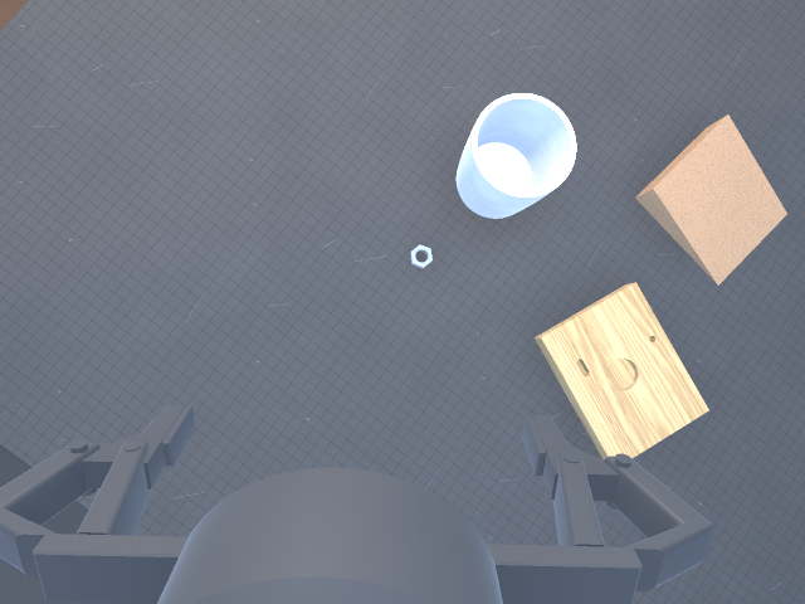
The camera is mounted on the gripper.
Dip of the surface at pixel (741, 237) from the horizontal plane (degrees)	16
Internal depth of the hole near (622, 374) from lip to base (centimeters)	0.5
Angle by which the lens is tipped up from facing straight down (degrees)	6
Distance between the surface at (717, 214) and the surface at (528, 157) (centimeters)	16.3
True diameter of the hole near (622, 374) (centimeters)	2.5
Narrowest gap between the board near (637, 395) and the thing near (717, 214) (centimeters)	5.8
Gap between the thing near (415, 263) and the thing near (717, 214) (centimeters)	18.0
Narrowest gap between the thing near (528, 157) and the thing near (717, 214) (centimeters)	8.6
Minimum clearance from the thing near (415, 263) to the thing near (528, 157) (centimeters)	4.7
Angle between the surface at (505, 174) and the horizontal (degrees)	0
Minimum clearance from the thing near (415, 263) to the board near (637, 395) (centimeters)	10.3
